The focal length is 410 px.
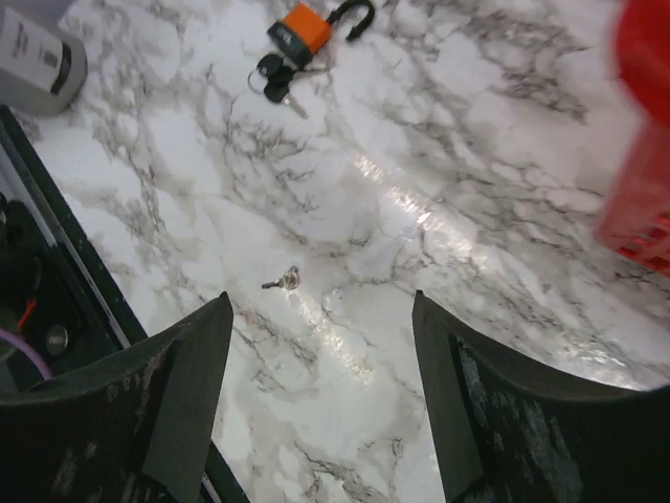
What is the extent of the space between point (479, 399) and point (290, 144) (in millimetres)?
318

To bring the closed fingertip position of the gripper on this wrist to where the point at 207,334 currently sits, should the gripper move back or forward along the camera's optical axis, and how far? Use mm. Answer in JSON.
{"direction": "back", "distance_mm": 29}

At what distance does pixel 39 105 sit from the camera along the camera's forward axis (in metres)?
0.455

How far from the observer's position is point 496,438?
7.1 centimetres

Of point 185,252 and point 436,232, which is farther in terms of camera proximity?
point 185,252

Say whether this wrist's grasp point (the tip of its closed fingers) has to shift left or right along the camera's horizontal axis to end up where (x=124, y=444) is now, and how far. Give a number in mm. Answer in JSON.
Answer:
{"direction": "left", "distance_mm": 33}

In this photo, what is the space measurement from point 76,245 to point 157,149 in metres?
0.139

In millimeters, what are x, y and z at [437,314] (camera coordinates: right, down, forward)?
(29, 18, 121)

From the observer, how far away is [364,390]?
1.003ft

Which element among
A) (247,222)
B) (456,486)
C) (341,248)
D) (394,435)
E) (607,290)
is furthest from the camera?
(247,222)

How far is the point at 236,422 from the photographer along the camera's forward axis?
1.108ft

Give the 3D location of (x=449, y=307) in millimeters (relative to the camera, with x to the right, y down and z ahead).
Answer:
(80, 39, 295)

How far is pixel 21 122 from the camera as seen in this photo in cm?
50.6

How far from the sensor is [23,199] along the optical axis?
0.479 meters

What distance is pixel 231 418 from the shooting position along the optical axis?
34.0 cm

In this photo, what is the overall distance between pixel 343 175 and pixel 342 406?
0.596ft

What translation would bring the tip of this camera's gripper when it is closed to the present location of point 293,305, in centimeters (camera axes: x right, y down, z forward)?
(-3.0, 2.3, 18.8)

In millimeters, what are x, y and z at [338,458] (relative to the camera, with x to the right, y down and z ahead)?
(1, 152, 304)

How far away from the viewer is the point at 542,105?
29.5cm

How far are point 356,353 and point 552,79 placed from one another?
0.248 meters

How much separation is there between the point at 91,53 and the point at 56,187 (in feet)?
0.535

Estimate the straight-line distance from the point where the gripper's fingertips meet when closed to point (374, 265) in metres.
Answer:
0.174

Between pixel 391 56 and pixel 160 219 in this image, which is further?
pixel 160 219

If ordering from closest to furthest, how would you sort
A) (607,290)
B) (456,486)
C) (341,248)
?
(456,486) < (607,290) < (341,248)

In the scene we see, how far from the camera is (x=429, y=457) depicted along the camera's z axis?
283mm

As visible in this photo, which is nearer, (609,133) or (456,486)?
(456,486)

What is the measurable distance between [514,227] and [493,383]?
0.238 metres
